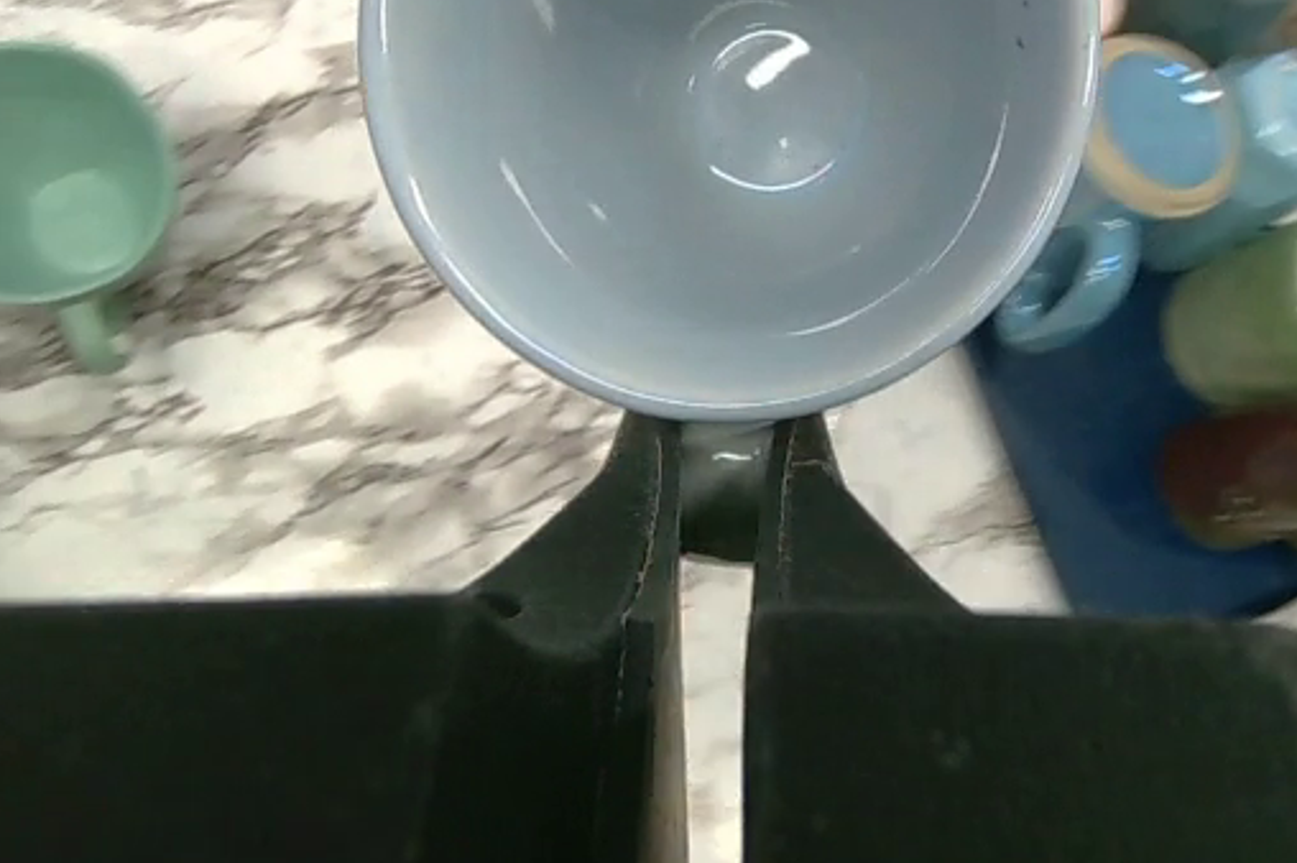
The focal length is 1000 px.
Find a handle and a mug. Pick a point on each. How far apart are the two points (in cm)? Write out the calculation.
Handle: pixel (93, 325), depth ~ 33.2 cm
Mug: pixel (65, 151), depth ~ 37.7 cm
Difference across the image ~ 7.8 cm
Depth difference = 37.7 - 33.2 = 4.5 cm
Straight-line distance = sqrt(difference across the image**2 + depth difference**2) = sqrt(7.8**2 + 4.5**2) = 9.0 cm
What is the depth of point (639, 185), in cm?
14.4
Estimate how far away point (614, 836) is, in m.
0.062
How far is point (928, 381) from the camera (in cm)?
47.6
